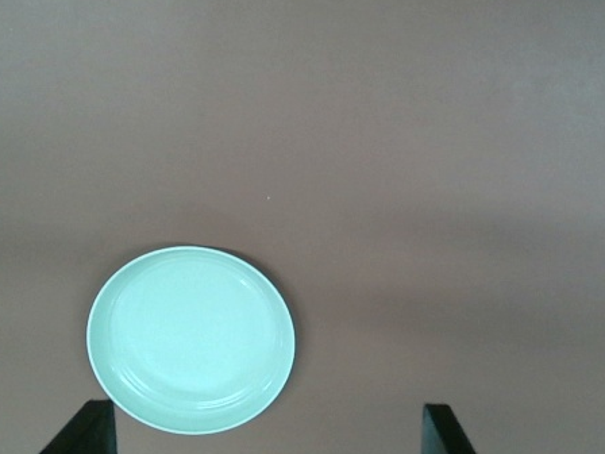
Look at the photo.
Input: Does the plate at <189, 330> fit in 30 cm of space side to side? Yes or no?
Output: yes
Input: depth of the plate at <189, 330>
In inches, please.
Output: That's 20.5 in.
